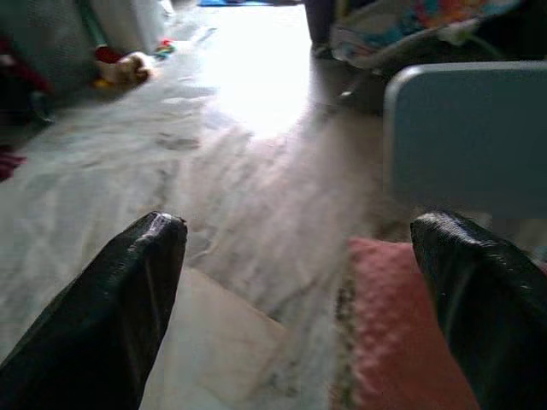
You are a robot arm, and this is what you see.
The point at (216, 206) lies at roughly 1072 mm from the camera.
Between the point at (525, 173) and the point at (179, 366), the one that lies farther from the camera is the point at (179, 366).
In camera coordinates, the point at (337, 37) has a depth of 1337 mm.
